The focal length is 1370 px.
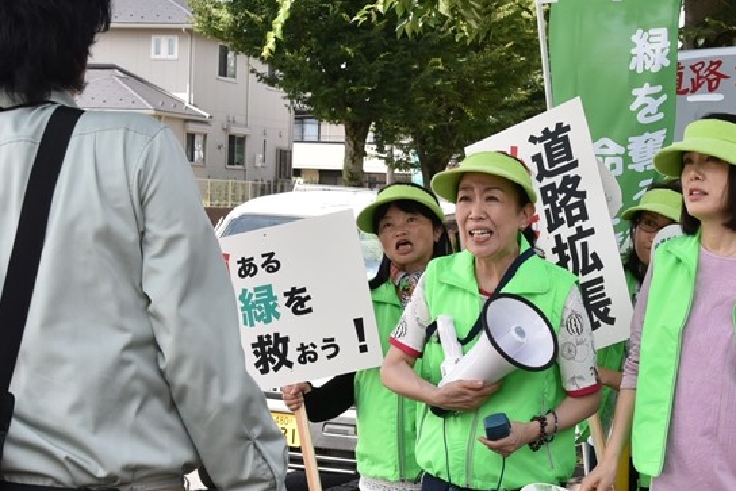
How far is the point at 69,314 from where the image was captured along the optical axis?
2.50 m

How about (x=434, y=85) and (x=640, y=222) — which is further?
(x=434, y=85)

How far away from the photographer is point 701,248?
402 centimetres

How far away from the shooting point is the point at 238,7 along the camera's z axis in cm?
2930

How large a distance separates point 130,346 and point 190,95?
5054 centimetres

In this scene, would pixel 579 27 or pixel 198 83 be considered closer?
pixel 579 27

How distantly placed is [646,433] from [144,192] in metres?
2.01

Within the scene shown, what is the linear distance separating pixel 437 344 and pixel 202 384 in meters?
2.06

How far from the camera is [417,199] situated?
5056mm

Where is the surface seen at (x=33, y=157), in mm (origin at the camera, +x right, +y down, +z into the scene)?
(-601, -157, 2530)

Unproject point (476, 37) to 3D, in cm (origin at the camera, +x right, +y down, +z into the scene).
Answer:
(102, -194, 1285)

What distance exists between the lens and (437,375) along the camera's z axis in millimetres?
4525

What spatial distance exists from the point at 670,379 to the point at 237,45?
26528 millimetres

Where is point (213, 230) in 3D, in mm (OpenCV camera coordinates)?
(-289, -27, 2601)

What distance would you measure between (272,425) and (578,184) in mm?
2921

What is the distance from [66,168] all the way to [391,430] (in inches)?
101

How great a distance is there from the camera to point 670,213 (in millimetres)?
5402

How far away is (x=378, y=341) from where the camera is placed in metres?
5.08

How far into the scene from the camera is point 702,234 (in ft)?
13.3

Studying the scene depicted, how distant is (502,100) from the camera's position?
29761mm

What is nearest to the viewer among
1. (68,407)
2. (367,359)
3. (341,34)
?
(68,407)

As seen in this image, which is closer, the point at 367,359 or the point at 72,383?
the point at 72,383

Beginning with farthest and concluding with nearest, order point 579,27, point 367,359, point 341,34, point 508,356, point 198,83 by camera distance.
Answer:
point 198,83, point 341,34, point 579,27, point 367,359, point 508,356
